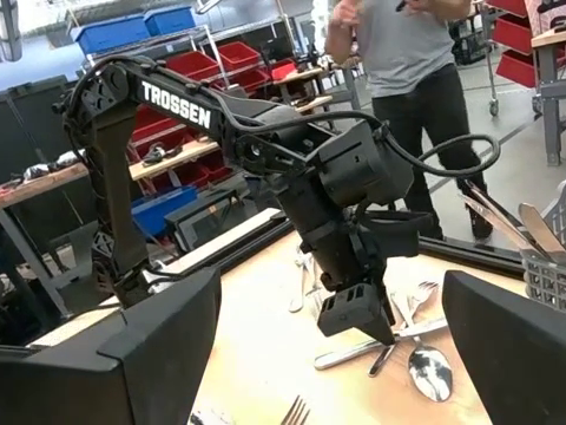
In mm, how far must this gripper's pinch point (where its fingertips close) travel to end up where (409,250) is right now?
285

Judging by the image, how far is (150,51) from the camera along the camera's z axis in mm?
3485

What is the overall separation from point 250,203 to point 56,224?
2004 millimetres

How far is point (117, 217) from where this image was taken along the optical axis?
0.556 m

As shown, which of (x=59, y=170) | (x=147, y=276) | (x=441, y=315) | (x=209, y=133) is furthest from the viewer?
(x=59, y=170)

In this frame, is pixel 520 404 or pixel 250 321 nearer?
pixel 520 404

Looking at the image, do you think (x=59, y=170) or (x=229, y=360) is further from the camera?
(x=59, y=170)

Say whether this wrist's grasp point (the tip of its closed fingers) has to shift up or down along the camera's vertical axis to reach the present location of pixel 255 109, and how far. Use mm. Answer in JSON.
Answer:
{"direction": "up", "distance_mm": 123}

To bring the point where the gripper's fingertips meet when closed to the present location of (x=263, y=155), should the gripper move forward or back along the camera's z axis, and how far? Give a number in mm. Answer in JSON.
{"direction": "forward", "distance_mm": 245}

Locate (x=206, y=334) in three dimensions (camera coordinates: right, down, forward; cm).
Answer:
(-1.9, 3.0, 9.4)

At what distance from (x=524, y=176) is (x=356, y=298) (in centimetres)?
263.7

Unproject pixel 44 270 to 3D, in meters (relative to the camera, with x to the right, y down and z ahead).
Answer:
(-1.510, 0.370, 2.452)

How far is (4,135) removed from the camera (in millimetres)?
3614

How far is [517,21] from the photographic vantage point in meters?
3.152

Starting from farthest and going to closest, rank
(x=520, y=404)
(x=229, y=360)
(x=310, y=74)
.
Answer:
1. (x=310, y=74)
2. (x=229, y=360)
3. (x=520, y=404)

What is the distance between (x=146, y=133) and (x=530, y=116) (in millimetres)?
3497

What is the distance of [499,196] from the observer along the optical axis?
233.5 cm

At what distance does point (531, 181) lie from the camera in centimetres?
236.5

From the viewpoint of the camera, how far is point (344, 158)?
33.7 cm

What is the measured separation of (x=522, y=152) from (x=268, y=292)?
9.433 feet

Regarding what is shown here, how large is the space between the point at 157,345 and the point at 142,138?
3592 millimetres

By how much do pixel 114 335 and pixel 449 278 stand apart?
0.083 meters

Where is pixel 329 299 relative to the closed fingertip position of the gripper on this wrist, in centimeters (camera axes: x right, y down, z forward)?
(3.0, 6.3, 25.1)

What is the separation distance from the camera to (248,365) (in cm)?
48.9

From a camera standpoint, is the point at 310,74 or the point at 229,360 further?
the point at 310,74

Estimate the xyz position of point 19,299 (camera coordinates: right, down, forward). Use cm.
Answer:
(-167.2, 55.1, 245.9)

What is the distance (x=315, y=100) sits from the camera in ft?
10.926
